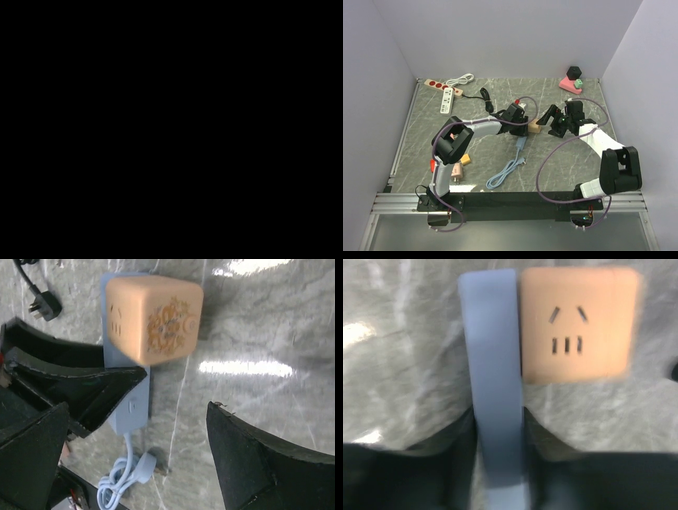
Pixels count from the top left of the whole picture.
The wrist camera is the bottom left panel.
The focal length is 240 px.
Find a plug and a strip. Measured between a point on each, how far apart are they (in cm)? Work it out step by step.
Plug: at (144, 468), depth ≈ 30.0 cm
Strip: at (131, 410), depth ≈ 26.8 cm
Gap in the image plane ≈ 7.8 cm
Depth gap = 30.0 - 26.8 = 3.2 cm
Straight-line distance = √(gap in the image plane² + depth gap²) = √(7.8² + 3.2²) = 8.4 cm
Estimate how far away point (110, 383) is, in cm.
22.4
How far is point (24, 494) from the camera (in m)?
0.096
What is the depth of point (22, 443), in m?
0.095
